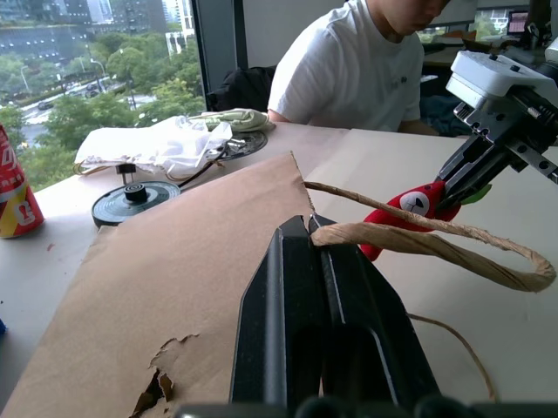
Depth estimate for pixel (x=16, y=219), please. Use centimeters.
Approximately 41.0 cm.
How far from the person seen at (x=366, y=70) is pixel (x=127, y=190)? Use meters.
Approximately 0.644 m.
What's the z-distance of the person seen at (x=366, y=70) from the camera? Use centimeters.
Approximately 83.0 cm.
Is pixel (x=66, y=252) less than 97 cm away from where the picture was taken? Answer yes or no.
Yes.
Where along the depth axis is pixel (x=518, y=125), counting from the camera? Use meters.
Approximately 0.210 m.
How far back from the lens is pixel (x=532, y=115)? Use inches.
Approximately 7.9 in.
